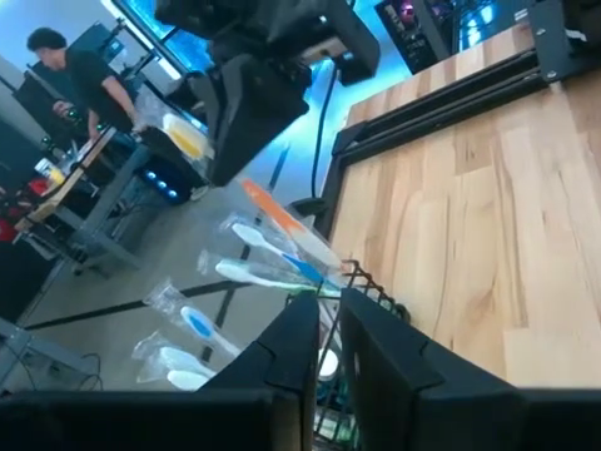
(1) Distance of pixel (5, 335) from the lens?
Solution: 2.43 m
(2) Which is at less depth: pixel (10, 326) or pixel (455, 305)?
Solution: pixel (455, 305)
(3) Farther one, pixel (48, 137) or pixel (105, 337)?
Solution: pixel (48, 137)
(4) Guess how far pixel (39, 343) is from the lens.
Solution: 2.61 m
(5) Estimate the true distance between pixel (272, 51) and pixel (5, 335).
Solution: 2.92 m
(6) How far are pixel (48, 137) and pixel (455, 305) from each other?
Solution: 4.04 m
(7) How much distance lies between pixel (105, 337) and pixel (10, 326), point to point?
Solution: 0.61 m
